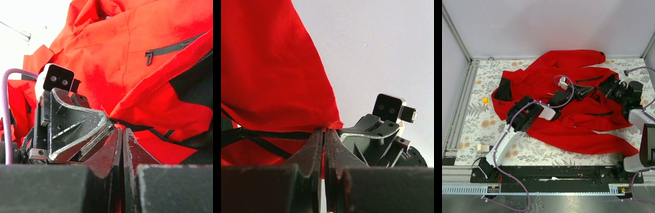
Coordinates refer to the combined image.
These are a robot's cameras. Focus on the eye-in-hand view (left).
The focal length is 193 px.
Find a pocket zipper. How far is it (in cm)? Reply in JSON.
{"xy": [173, 46], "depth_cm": 30.7}
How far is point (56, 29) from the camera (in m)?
0.647
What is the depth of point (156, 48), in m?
0.327
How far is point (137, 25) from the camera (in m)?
0.361
